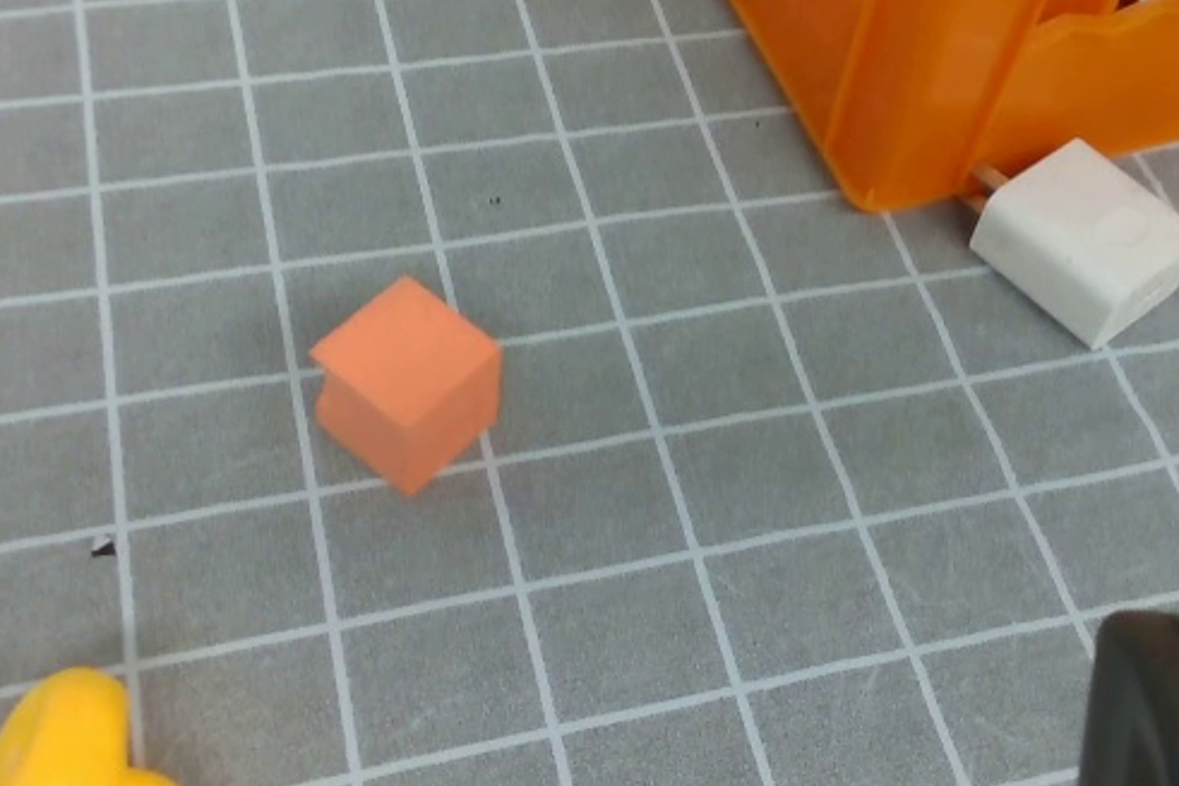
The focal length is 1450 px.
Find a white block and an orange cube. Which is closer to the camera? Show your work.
White block: pixel (1072, 229), depth ≈ 45.1 cm
Orange cube: pixel (411, 393), depth ≈ 37.8 cm
Depths: 37.8 < 45.1
Answer: orange cube
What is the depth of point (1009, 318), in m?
0.465
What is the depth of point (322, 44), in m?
0.502
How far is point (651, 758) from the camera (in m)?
0.368
